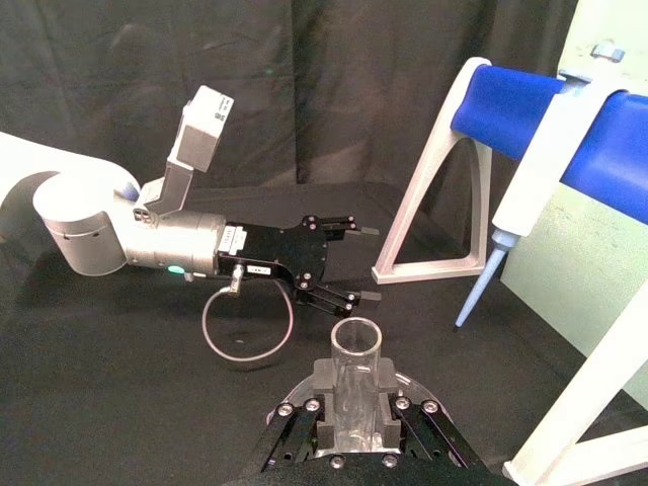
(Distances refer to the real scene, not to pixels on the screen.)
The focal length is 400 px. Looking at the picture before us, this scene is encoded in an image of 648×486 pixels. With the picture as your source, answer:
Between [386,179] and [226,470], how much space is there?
65.6 centimetres

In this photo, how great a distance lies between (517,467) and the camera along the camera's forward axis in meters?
0.301

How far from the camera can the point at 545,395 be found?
15.27 inches

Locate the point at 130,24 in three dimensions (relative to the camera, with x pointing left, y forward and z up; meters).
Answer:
(0.294, 0.603, 0.334)

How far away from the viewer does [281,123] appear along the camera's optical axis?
0.724 meters

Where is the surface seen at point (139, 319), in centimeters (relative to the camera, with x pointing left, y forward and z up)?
(20.1, 43.5, -8.3)

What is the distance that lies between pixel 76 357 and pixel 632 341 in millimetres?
452

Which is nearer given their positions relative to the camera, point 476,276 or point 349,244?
point 476,276

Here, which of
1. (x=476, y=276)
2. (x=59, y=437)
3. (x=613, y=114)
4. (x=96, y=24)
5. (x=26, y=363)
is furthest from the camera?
(x=96, y=24)

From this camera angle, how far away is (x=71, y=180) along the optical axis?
332 millimetres

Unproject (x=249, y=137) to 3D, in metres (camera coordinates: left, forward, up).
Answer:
(0.134, 0.726, 0.194)

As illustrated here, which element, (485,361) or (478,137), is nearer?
(478,137)

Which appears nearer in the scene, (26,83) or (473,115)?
(473,115)

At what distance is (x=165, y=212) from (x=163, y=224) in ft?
0.074

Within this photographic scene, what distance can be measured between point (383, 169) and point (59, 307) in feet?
2.014

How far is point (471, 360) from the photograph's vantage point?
0.422 metres

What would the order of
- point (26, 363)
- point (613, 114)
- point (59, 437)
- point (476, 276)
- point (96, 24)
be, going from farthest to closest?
point (96, 24) → point (476, 276) → point (26, 363) → point (59, 437) → point (613, 114)

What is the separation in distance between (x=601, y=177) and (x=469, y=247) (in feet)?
1.916

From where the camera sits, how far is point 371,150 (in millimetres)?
802

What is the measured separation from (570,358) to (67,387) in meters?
0.507

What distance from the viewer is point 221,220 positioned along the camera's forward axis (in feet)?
1.195

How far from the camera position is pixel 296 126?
2.426 ft

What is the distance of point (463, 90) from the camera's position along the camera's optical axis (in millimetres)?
418
